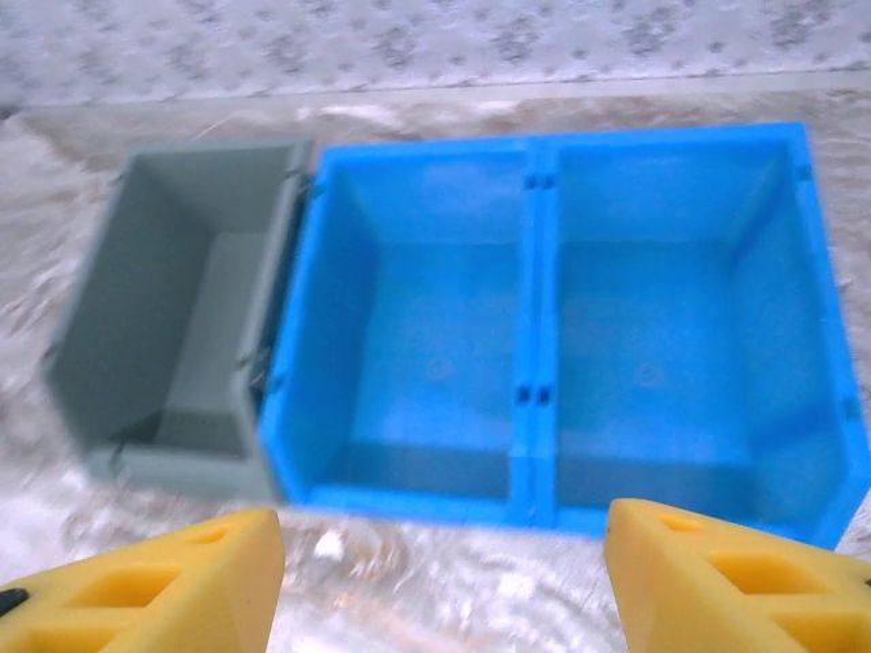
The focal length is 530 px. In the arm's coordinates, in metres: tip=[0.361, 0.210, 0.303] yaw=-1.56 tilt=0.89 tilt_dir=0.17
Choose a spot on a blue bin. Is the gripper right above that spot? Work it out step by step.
Blue bin: at (539, 329)
Where the gripper would land: (529, 559)
Gap right in the image: about 0.021 m
Gap up in the image: about 0.113 m
Image right, in the arm's axes = (cos(yaw), sin(yaw)) = (cos(-1.56), sin(-1.56)) = (0.011, -1.000)
Image up, in the arm's axes = (-sin(yaw), cos(yaw)) = (1.000, 0.011)
Move = gap right * image right + gap up * image up = 0.021 * (0.011, -1.000) + 0.113 * (1.000, 0.011) = (0.113, -0.020) m
Goal = tip + move = (0.361, 0.210) + (0.113, -0.020) = (0.474, 0.190) m
Length of the move = sqrt(0.113^2 + (-0.020)^2) = 0.115 m
Lined up (within 0.02 m)? 0.115 >= 0.02, so no
